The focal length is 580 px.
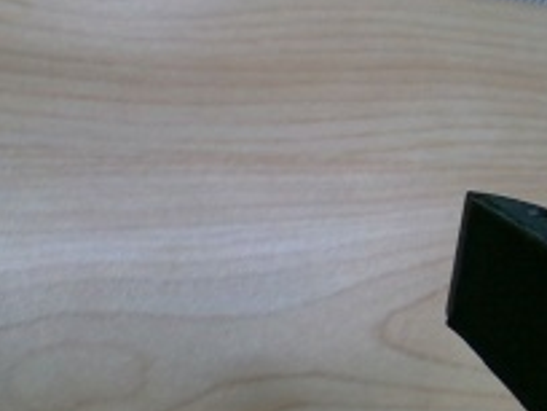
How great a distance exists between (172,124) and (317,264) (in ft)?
0.150

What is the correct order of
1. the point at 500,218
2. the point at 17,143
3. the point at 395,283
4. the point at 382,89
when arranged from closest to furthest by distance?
the point at 500,218 → the point at 17,143 → the point at 395,283 → the point at 382,89

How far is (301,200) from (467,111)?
2.75 inches

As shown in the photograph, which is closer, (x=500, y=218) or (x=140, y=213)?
(x=500, y=218)

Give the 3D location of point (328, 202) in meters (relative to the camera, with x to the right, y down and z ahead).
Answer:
(0.012, -0.001, 0.145)

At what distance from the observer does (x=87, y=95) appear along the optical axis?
0.126m

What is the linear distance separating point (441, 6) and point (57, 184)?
144mm

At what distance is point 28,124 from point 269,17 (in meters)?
0.077

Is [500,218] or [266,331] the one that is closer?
[500,218]

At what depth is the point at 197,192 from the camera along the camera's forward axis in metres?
0.129

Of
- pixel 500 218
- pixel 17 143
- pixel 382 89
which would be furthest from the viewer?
pixel 382 89

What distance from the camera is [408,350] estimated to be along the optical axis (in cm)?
13.7

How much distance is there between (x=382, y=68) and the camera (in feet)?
0.573

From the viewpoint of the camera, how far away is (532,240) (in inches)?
3.44

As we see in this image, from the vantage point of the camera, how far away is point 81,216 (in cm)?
11.4

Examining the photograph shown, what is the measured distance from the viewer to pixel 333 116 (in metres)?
0.158

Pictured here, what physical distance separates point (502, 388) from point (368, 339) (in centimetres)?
3.4

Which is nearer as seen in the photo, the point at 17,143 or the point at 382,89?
the point at 17,143

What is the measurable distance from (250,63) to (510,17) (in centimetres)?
11.1

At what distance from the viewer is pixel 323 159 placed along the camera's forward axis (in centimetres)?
15.0

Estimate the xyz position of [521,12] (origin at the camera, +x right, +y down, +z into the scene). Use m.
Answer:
(0.085, -0.068, 0.221)

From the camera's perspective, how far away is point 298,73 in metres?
0.159

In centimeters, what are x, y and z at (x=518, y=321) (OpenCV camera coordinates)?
(3.4, 1.6, 9.0)
